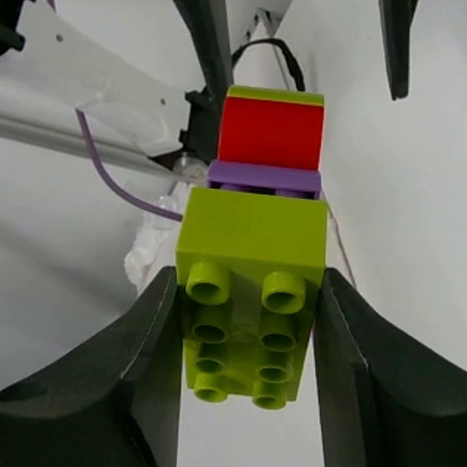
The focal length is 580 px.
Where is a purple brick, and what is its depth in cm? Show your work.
Position in the image: (226, 174)
Edge pixels: (208, 174), (321, 185)
Span in pixels = √((321 − 208)² + (185 − 174)²) = 114 px
Real span ≈ 3.1 cm
Depth = focal length × real span / span in pixels = 580 × 3.1 / 114 = 15.8 cm
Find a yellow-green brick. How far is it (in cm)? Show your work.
Position in the image: (252, 248)
Edge pixels: (185, 292), (314, 307)
Span in pixels = √((314 − 185)² + (307 − 292)²) = 130 px
Real span ≈ 2.8 cm
Depth = focal length × real span / span in pixels = 580 × 2.8 / 130 = 12.5 cm
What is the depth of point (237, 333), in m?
0.134
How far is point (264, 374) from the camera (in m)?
0.142
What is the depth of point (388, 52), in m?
0.201
